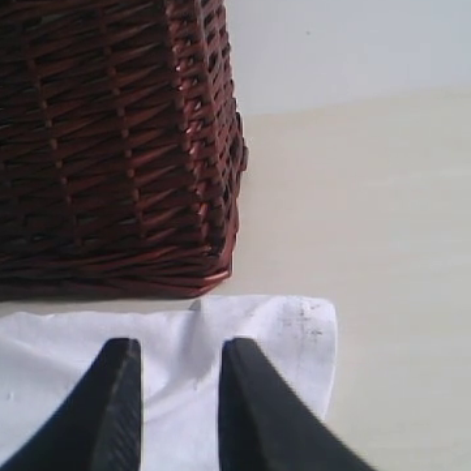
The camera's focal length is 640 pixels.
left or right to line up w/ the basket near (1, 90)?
left

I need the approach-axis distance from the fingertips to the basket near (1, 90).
around 27.0 cm

